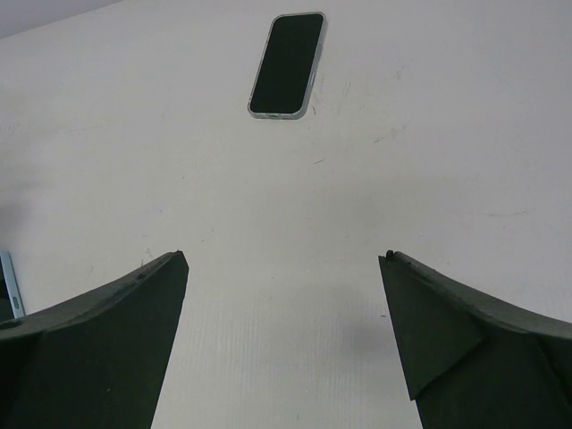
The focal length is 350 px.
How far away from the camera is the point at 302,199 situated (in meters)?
0.38

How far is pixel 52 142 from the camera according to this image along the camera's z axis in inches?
21.58

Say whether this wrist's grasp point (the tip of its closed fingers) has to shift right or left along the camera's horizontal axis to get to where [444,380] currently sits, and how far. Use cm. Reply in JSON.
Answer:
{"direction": "right", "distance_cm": 4.4}

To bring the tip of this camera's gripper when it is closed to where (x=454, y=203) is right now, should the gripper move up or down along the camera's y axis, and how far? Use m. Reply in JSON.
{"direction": "up", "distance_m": 0.030}

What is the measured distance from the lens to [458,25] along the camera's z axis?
15.14 inches

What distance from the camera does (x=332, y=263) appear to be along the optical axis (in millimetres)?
344

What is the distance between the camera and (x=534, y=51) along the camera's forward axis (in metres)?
0.35

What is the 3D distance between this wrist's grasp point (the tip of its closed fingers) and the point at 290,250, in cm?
21.4

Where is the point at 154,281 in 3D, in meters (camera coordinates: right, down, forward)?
(-0.043, 0.021, 0.113)

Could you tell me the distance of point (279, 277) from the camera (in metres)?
0.36

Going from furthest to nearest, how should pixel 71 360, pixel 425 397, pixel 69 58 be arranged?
pixel 69 58, pixel 425 397, pixel 71 360

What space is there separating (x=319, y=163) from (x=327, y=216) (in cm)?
6.3

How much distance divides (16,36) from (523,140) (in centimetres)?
90.0

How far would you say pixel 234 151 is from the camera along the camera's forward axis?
426 millimetres

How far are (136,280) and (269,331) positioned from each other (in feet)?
0.84

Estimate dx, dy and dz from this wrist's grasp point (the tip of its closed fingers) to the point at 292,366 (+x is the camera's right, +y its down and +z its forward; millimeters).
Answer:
(7, 123, 175)

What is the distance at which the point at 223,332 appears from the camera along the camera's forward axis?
0.36 metres

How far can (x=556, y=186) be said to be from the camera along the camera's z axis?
30.3 cm

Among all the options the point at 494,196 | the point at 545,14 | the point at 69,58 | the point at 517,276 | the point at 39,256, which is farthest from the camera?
the point at 69,58

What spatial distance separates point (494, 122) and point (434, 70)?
8.9 centimetres

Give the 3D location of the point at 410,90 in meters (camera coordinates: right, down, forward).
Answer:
(0.135, -0.138, 0.378)

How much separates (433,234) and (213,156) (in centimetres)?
27.0

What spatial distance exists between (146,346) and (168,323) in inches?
0.80

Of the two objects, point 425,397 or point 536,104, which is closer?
point 425,397

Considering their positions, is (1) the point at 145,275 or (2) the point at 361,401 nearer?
(1) the point at 145,275

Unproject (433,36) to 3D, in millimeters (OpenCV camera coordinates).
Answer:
(165, -205, 391)

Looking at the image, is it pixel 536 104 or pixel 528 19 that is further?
pixel 528 19
